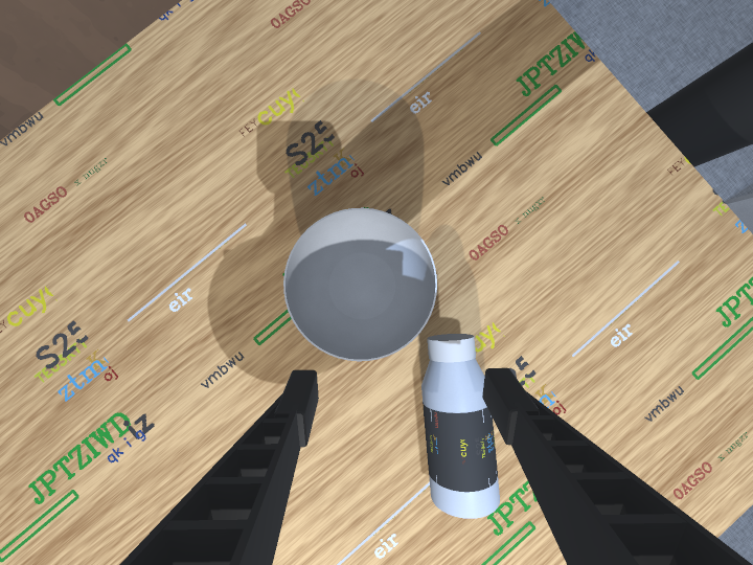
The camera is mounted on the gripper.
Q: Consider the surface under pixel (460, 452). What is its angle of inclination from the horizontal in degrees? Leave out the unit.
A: 13
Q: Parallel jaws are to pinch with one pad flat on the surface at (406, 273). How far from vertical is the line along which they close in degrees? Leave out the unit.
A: 45
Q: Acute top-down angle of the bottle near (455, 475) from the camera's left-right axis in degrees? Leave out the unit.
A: 85
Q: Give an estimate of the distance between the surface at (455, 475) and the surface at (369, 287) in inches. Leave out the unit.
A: 5
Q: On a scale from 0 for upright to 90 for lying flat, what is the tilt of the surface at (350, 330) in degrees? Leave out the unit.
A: 45
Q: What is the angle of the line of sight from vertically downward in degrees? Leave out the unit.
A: 3
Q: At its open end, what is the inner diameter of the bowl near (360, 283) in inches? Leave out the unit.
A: 3
